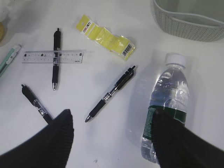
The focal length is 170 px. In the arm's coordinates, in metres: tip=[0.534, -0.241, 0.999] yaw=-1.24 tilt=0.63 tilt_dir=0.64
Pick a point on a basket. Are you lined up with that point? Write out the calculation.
Basket: at (185, 26)
Where the gripper would land if lowered straight down: (133, 109)
Offset right in the picture ≈ 0.092 m
Offset up in the picture ≈ 0.133 m
Picture right, in the arm's axes = (cos(yaw), sin(yaw)) = (cos(-1.24), sin(-1.24)) = (0.325, -0.946)
Picture up, in the arm's axes = (-sin(yaw), cos(yaw)) = (0.946, 0.325)
Move = offset right × picture right + offset up × picture up = 0.092 × (0.325, -0.946) + 0.133 × (0.946, 0.325) = (0.156, -0.044) m
Target = tip + move = (0.534, -0.241) + (0.156, -0.044) = (0.690, -0.285) m
Distance to move = √(0.156² + (-0.044)²) = 0.162 m
Lined up (within 0.02 m)? 0.162 ≥ 0.02, so no
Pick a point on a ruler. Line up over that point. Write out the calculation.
Ruler: at (52, 57)
Where the gripper would land if lowered straight down: (133, 109)
Offset right in the picture ≈ -0.177 m
Offset up in the picture ≈ 0.116 m
Picture right, in the arm's axes = (cos(yaw), sin(yaw)) = (cos(-1.24), sin(-1.24)) = (0.325, -0.946)
Picture up, in the arm's axes = (-sin(yaw), cos(yaw)) = (0.946, 0.325)
Move = offset right × picture right + offset up × picture up = -0.177 × (0.325, -0.946) + 0.116 × (0.946, 0.325) = (0.052, 0.205) m
Target = tip + move = (0.534, -0.241) + (0.052, 0.205) = (0.586, -0.036) m
Distance to move = √(0.052² + 0.205²) = 0.211 m
Lined up before the move (within 0.02 m)? 0.211 ≥ 0.02, so no
